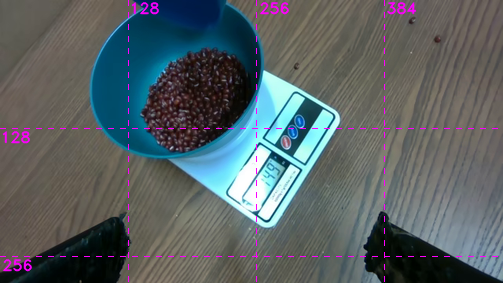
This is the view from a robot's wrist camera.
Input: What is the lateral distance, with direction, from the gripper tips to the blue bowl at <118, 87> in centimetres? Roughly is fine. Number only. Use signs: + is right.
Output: -14
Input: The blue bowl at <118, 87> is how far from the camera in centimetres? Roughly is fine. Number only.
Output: 27
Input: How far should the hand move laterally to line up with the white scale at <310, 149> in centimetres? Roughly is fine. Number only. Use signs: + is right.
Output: 6
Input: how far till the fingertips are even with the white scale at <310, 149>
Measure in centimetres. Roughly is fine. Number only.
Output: 18
